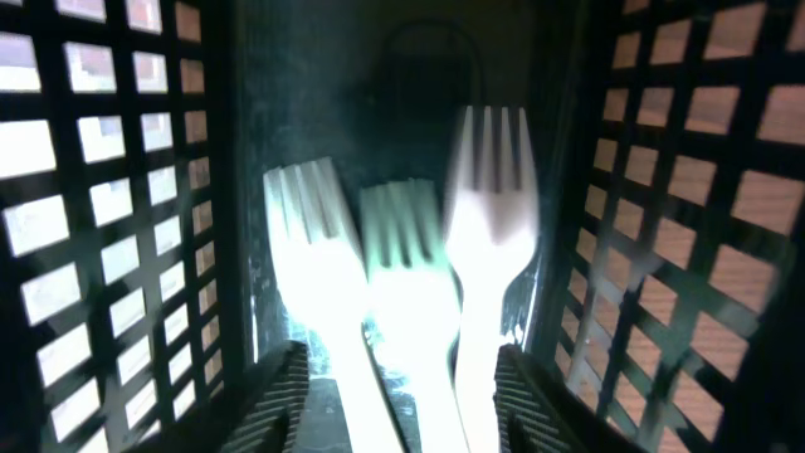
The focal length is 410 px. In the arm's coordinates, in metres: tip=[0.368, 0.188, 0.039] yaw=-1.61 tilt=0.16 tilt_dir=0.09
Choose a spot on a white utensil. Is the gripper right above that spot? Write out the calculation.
White utensil: at (411, 287)
Spot straight below the gripper: (399, 336)
Error right in the picture ≈ 0.003 m
Error up in the picture ≈ 0.014 m
Picture right, in the arm's axes = (cos(yaw), sin(yaw)) = (cos(-1.61), sin(-1.61)) = (-0.039, -0.999)
Picture up, in the arm's axes = (-sin(yaw), cos(yaw)) = (0.999, -0.039)
Move = error right · picture right + error up · picture up = 0.003 · (-0.039, -0.999) + 0.014 · (0.999, -0.039) = (0.014, -0.004) m
New position = tip + move = (0.368, 0.188) + (0.014, -0.004) = (0.382, 0.184) m
Distance to move = √(0.014² + (-0.004)²) = 0.015 m
Lined up (within 0.02 m)? 0.015 < 0.02, so yes
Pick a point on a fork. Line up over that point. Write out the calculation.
Fork: at (315, 244)
Spot straight below the gripper: (399, 336)
Error right in the picture ≈ -0.023 m
Error up in the picture ≈ 0.025 m
Picture right, in the arm's axes = (cos(yaw), sin(yaw)) = (cos(-1.61), sin(-1.61)) = (-0.039, -0.999)
Picture up, in the arm's axes = (-sin(yaw), cos(yaw)) = (0.999, -0.039)
Move = error right · picture right + error up · picture up = -0.023 · (-0.039, -0.999) + 0.025 · (0.999, -0.039) = (0.026, 0.022) m
New position = tip + move = (0.368, 0.188) + (0.026, 0.022) = (0.394, 0.210) m
Distance to move = √(0.026² + 0.022²) = 0.034 m
Lined up to begin with (within 0.02 m)? 0.034 ≥ 0.02, so no
